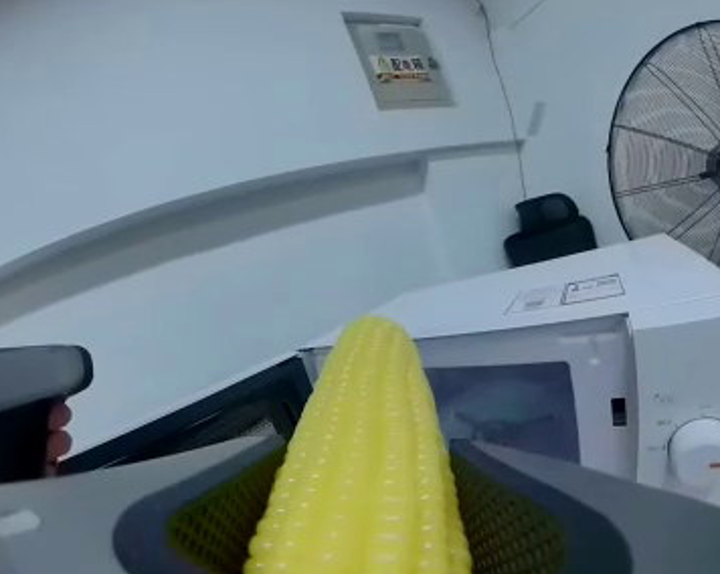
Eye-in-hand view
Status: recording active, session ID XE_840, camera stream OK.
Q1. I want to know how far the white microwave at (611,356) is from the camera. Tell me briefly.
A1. Close to 161mm.

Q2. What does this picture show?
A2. A gripper holds a yellow ear of corn in front of an open white microwave in a room with pale walls.

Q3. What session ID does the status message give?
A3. The session ID is XE_840.

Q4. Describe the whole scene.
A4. A yellow ear of corn sits between the two grey jaws of a gripper, with a white microwave standing open behind it. A large black fan is at the right, and something black that looks like a chair's headrest and back shows behind the microwave. The walls are pale, with a grey panel bearing a label high up, and a few fingertips show at the left edge.

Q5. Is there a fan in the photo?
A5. Yes, there is a large fan at the right side.

